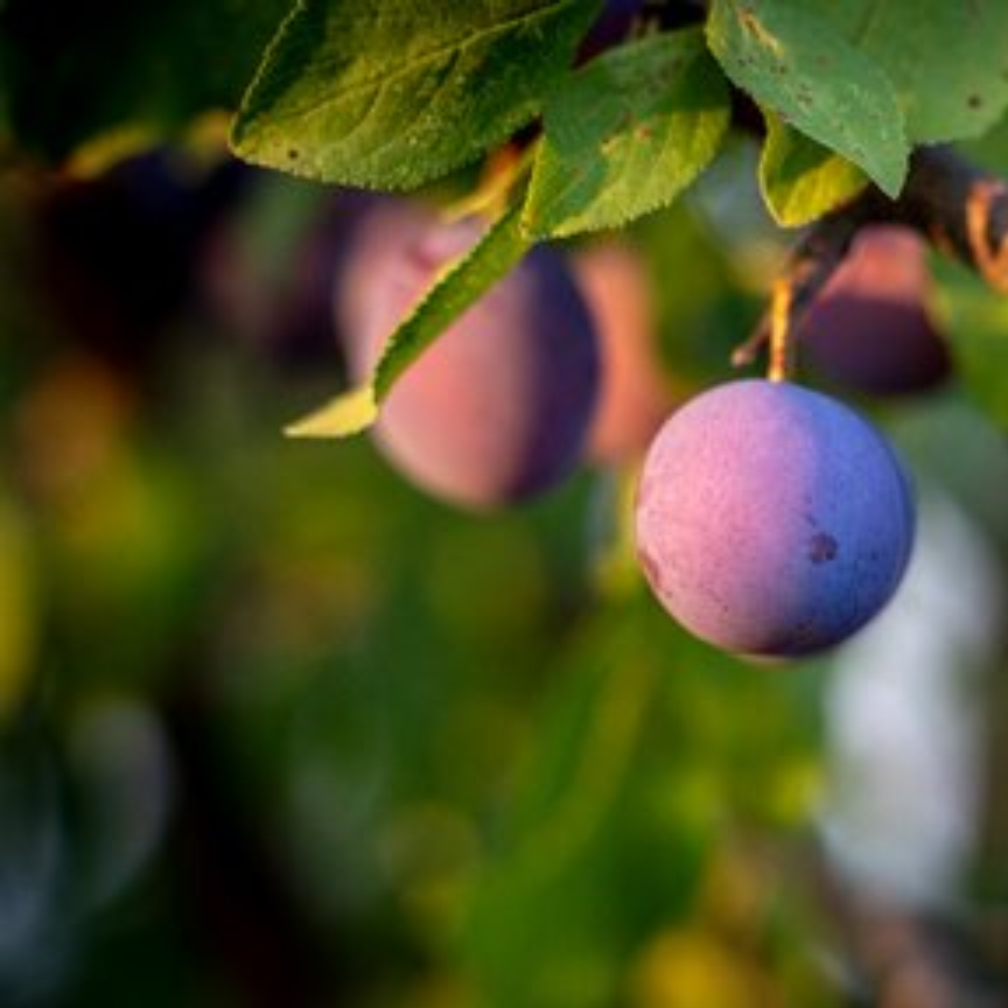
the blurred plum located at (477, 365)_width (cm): 3.7
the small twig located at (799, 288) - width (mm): 5
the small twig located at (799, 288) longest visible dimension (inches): 1.0
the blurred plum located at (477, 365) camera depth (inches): 19.8
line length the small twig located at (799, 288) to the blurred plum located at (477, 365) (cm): 8.8
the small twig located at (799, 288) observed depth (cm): 43.0
